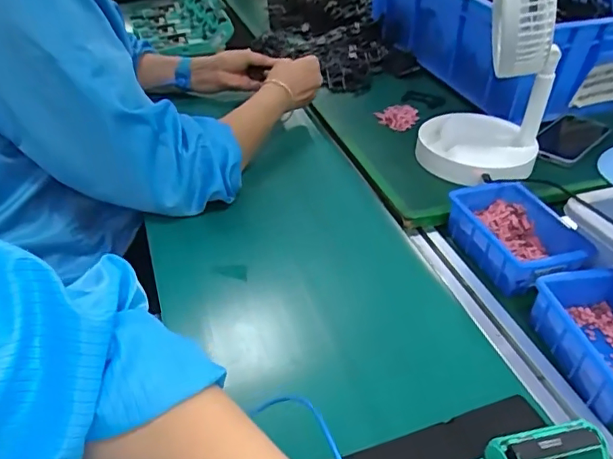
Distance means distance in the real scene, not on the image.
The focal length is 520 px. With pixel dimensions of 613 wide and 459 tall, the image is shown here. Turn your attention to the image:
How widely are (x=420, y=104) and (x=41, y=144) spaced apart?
565 mm

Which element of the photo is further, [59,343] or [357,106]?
[357,106]

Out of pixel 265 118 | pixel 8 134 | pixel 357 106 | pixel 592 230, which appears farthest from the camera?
pixel 357 106

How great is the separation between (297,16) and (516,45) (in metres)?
0.655

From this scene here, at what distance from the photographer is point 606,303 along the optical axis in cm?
52.8

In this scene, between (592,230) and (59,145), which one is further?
(59,145)

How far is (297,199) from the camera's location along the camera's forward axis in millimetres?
752

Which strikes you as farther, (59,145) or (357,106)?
(357,106)

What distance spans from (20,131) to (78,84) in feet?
0.400

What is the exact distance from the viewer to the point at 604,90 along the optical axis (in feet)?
2.663

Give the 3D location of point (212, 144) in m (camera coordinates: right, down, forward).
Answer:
(-0.112, -0.099, 0.626)

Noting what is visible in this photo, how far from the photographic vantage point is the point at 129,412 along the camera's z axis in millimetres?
256

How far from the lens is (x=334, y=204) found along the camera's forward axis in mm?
759

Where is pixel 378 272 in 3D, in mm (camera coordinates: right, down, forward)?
(103, 63, 751)

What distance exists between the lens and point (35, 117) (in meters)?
0.593

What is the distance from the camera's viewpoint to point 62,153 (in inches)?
24.75

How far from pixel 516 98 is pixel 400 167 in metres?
0.183

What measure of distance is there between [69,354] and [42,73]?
0.414m

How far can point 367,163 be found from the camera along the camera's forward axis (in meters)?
0.848

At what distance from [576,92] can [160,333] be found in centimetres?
72.5

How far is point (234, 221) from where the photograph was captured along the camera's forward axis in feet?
2.295

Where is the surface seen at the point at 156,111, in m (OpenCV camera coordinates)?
(-0.164, -0.127, 0.575)

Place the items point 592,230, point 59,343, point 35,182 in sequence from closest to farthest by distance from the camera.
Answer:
point 59,343, point 592,230, point 35,182
